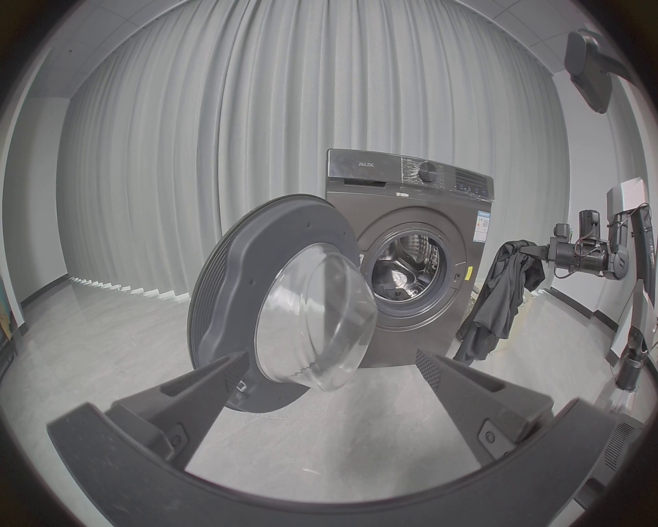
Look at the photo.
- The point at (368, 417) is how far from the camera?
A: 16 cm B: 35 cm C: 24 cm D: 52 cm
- D
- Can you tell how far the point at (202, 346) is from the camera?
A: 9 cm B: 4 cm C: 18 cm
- C
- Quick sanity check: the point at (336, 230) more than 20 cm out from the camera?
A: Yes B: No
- A
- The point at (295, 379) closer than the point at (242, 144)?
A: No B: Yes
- B
